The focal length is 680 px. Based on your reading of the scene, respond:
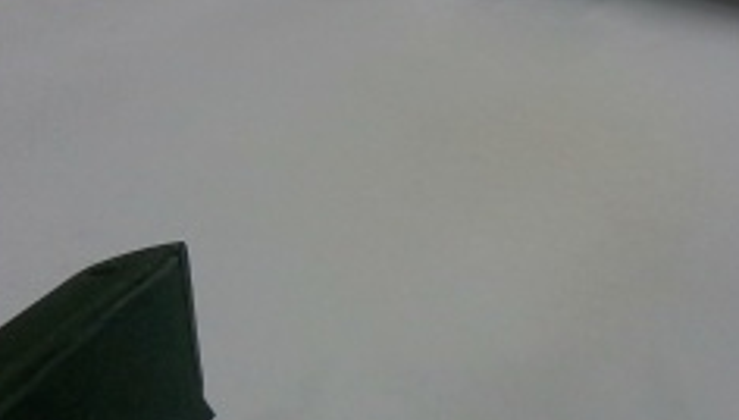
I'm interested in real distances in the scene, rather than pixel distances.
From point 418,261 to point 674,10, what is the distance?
0.305 meters

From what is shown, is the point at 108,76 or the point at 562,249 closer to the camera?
the point at 562,249

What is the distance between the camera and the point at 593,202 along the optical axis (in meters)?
0.269

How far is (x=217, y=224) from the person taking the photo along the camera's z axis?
26.2 centimetres

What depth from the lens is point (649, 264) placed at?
0.237m

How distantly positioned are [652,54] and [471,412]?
0.275m

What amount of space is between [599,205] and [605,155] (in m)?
0.040

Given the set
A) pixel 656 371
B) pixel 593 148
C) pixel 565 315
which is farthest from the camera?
pixel 593 148

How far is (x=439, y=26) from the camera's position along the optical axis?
0.409 meters

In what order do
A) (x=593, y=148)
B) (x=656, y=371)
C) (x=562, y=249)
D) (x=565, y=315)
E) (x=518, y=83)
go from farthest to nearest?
(x=518, y=83) > (x=593, y=148) > (x=562, y=249) > (x=565, y=315) > (x=656, y=371)

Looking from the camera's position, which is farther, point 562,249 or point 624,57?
point 624,57

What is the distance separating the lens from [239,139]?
310mm

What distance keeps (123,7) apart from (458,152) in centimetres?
24.2

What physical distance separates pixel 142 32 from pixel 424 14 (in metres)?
0.161

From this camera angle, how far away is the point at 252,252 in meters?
0.248

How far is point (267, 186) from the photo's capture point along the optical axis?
281 mm

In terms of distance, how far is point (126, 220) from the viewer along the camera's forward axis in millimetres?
265

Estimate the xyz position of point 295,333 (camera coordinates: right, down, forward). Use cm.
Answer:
(-2.2, 3.9, 21.6)

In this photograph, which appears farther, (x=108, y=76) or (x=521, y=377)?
(x=108, y=76)

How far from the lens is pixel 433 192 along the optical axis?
27.5 cm

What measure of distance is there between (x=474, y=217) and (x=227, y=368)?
4.27 inches

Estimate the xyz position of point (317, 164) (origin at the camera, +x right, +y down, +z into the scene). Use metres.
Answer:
(-0.020, -0.019, 0.293)

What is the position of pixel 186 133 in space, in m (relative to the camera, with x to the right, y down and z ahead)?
(-0.079, -0.033, 0.315)
